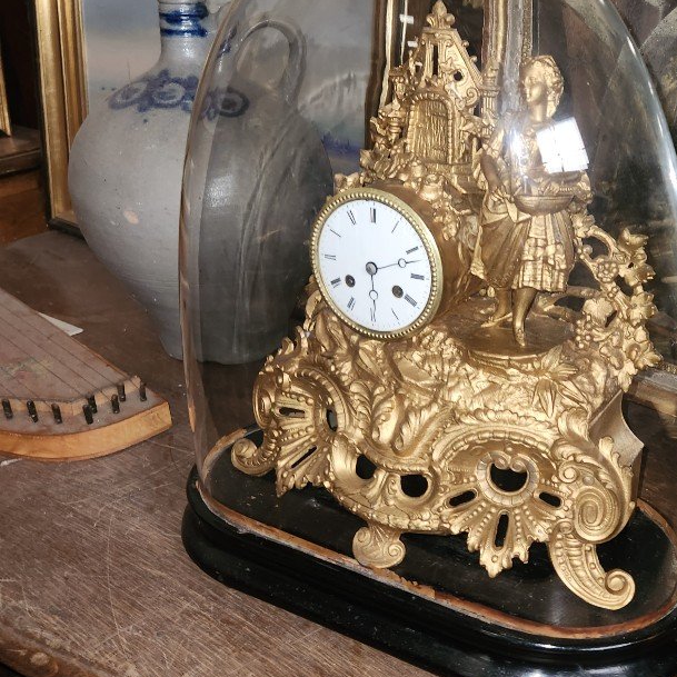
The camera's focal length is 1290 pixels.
**Question:** Would the gilded female figure at pixel [526, 203] go between two walls 8 centimeters apart?
**Answer:** yes

**Question:** open gripper how much for the white enamel clock dial at pixel [376, 262]?
**Answer:** 9.5 centimeters

**Question:** depth of the white enamel clock dial at pixel [376, 262]
**Answer:** 78.0 centimeters

